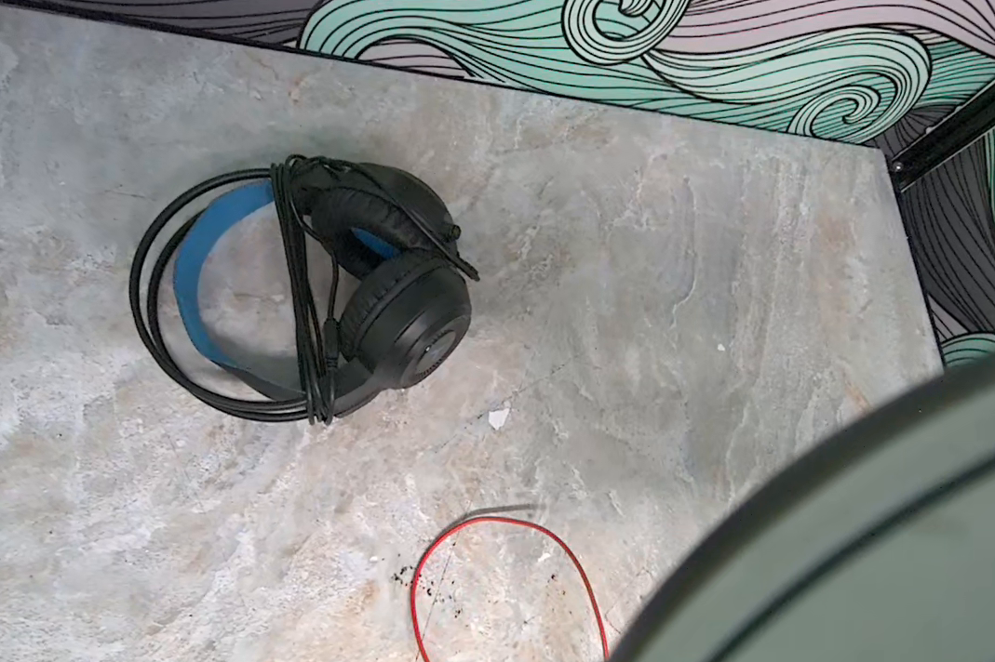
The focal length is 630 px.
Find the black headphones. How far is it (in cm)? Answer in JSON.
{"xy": [380, 220], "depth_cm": 42.5}
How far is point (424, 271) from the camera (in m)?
0.421
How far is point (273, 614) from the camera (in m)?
0.428
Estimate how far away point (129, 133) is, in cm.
47.1
